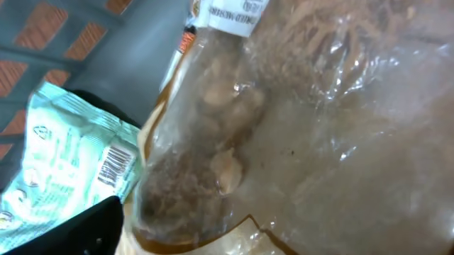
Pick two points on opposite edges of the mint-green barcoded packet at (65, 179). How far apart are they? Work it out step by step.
True span ~ 7.1 cm
Opposite edges: (22, 167), (124, 197)
Apparent span = sqrt((124 - 22)**2 + (197 - 167)**2) = 106 px
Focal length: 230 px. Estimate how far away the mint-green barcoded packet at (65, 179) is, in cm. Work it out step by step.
Depth = focal length * true span / apparent span = 230 * 7.1 / 106 = 15.4 cm
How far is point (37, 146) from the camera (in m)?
0.141
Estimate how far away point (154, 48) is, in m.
0.138
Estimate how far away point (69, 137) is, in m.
0.138
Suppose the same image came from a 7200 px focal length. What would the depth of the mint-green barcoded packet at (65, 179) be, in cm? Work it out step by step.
Depth = focal length * true span / apparent span = 7200 * 7.1 / 106 = 482.3 cm
